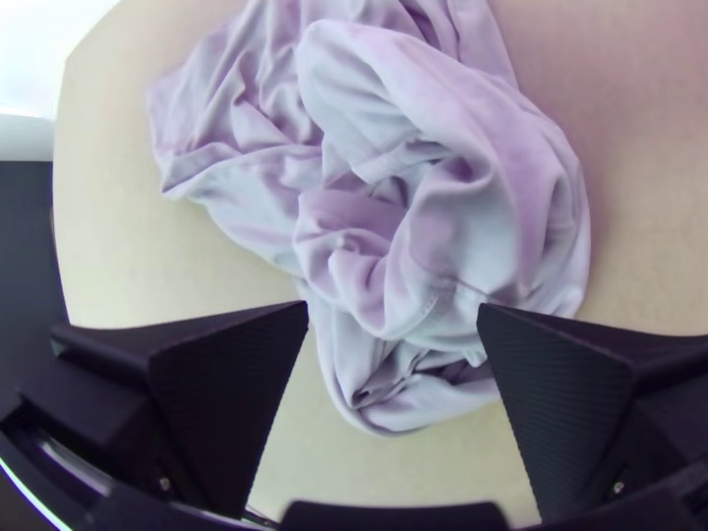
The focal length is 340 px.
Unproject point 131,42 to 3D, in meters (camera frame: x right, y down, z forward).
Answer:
(-0.305, -0.271, 0.296)

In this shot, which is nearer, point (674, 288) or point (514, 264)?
point (514, 264)

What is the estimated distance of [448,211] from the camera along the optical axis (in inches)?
5.09

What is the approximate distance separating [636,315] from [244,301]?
0.30 metres

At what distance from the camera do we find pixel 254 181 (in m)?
0.22

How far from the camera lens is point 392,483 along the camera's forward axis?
0.863 ft

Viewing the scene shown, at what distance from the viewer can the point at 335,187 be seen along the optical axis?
0.644 ft

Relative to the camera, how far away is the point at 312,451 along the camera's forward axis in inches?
11.30

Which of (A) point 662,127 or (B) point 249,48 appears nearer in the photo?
(A) point 662,127

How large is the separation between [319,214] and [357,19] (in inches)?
5.47

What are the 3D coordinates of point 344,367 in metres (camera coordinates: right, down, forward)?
(-0.006, 0.059, 0.191)

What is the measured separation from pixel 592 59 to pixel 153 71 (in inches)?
16.25

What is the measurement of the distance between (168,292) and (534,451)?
0.34 m

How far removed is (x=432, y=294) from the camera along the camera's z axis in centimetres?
14.2

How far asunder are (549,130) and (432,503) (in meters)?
0.32

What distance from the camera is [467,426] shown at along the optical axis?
8.86 inches

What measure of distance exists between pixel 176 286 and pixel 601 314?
363 millimetres

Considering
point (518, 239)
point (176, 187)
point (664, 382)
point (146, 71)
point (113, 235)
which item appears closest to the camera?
point (664, 382)

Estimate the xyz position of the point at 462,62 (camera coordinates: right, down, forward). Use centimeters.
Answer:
(6.6, -12.7, 17.7)

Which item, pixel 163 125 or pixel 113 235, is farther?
pixel 113 235

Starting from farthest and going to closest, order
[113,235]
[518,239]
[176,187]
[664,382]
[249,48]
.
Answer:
[113,235]
[176,187]
[249,48]
[518,239]
[664,382]

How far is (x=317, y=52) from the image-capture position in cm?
15.2

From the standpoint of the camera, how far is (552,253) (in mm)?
147
